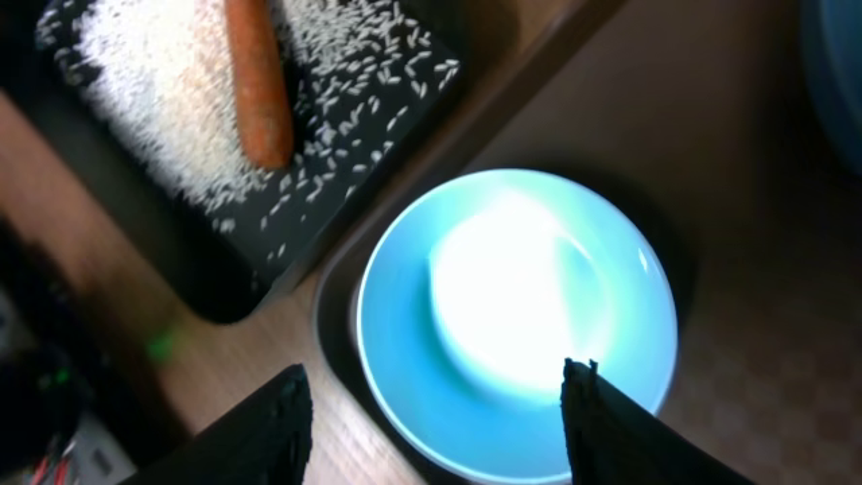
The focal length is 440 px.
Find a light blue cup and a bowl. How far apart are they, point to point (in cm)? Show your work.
Light blue cup: at (494, 442), depth ≈ 18.2 cm
Bowl: at (465, 404), depth ≈ 20.1 cm
Offset in the image plane ≈ 1.4 cm
Depth offset = 20.1 - 18.2 = 1.9 cm
Straight-line distance = √(offset in the image plane² + depth offset²) = √(1.4² + 1.9²) = 2.4 cm
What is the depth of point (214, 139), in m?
0.248
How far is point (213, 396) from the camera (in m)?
0.255
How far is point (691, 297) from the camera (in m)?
0.193
